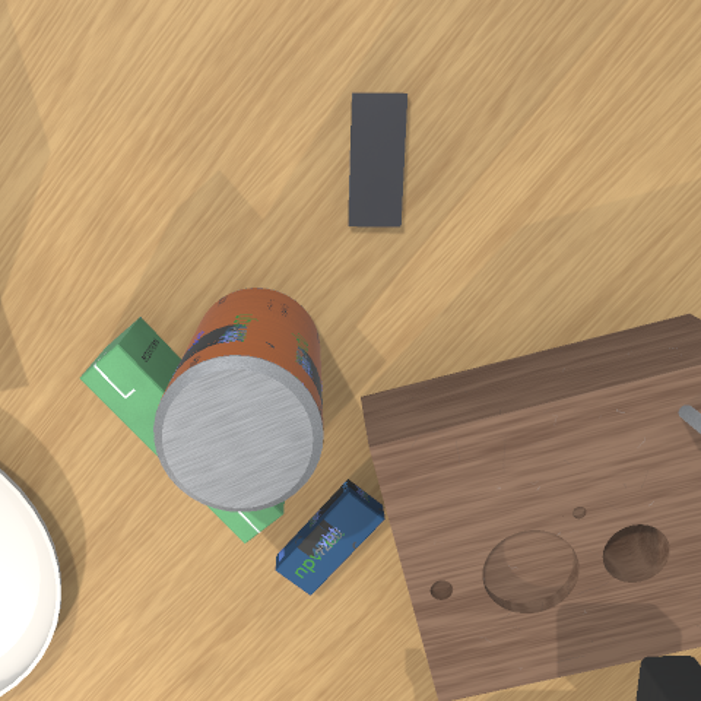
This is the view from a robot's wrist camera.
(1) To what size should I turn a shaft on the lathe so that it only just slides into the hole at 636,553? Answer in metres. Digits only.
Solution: 0.03
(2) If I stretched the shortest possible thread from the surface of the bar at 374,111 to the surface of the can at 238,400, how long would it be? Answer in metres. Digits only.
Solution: 0.05
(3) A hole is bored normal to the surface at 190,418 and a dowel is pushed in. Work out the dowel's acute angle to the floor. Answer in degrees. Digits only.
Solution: 90
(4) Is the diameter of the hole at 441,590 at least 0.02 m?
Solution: No
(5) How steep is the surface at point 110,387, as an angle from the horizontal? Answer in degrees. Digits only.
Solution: 0
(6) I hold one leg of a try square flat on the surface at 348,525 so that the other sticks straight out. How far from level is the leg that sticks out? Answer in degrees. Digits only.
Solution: 90
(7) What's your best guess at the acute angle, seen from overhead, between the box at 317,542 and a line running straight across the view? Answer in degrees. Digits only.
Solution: 49
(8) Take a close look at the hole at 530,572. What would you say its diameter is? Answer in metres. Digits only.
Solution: 0.05
